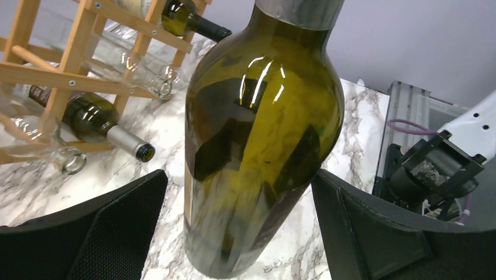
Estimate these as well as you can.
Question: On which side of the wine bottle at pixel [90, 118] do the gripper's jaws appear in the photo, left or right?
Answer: right

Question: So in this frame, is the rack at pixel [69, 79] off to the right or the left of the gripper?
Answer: left

